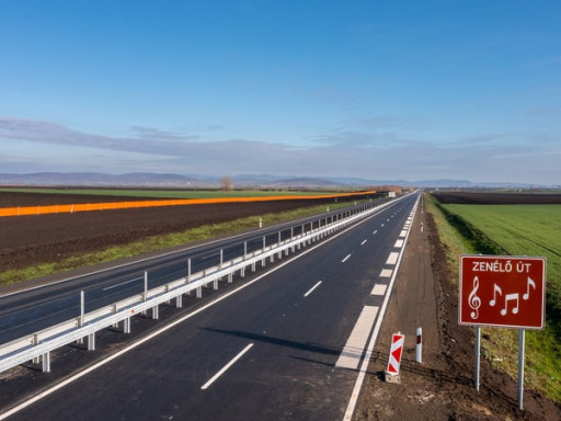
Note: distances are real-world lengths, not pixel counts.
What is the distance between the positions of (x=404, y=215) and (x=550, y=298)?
4622 centimetres

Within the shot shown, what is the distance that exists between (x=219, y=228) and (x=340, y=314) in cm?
3152

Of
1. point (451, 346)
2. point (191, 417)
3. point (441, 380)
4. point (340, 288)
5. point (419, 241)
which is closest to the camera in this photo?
point (191, 417)

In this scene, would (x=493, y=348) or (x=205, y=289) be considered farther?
(x=205, y=289)

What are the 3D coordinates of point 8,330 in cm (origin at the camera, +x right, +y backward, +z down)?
(-727, -1317, 321)

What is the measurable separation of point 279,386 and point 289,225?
4043 centimetres

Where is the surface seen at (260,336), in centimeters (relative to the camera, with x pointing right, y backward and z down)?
(-54, -1285, 338)

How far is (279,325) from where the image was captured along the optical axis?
13.9 metres

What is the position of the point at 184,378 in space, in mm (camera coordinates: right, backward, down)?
(-1961, -9913, 3461)

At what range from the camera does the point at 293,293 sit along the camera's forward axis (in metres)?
18.0

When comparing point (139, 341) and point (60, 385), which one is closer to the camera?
point (60, 385)

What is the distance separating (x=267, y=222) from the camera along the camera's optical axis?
5560 cm

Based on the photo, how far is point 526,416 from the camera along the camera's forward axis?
8510 millimetres

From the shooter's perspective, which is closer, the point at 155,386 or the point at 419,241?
the point at 155,386

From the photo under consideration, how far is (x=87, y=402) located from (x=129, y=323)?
5.03 m

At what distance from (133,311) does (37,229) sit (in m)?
30.8

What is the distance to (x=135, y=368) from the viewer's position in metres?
10.4

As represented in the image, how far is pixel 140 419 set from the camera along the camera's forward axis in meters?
8.18

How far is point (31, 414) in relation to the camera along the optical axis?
8277 mm

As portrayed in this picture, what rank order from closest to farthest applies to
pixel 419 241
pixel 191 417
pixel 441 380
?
pixel 191 417 < pixel 441 380 < pixel 419 241

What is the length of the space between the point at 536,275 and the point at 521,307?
67 centimetres

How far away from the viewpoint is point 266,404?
8729mm

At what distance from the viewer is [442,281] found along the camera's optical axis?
20741 millimetres
